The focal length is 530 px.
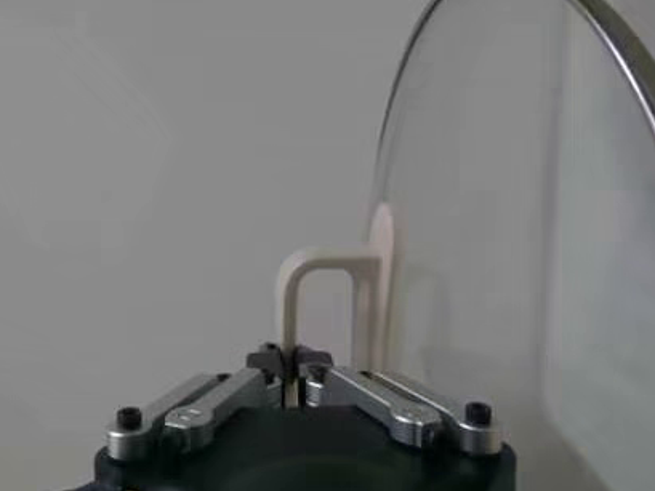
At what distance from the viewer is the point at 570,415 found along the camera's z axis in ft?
1.742

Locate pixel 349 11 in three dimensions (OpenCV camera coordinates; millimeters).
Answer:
(22, -237, 535)

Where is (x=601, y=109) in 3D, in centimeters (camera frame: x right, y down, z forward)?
(22.7, -11.5, 46.9)

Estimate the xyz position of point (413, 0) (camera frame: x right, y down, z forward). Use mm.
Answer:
(85, -245, 534)

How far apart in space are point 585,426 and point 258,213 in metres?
0.368

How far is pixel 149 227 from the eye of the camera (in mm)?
571

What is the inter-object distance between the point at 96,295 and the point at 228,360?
0.171 metres

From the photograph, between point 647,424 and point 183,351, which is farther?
point 183,351

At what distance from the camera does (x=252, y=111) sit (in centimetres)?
55.1

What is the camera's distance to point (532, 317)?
1.941 feet

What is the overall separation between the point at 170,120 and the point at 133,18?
113mm

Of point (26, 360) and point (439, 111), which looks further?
point (26, 360)

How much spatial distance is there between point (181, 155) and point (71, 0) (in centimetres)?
20.0

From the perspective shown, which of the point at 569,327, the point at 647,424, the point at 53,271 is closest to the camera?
the point at 647,424

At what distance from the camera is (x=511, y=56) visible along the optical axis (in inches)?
21.43

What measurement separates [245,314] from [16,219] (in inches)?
11.26

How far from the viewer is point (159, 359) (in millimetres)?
600

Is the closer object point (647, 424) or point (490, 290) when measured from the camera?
point (647, 424)

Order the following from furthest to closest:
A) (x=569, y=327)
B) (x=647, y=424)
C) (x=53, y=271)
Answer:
(x=53, y=271), (x=569, y=327), (x=647, y=424)

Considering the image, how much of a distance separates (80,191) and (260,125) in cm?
21.6

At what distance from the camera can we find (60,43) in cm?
52.8

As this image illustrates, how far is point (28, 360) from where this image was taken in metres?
0.597

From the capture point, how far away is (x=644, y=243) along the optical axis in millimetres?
417
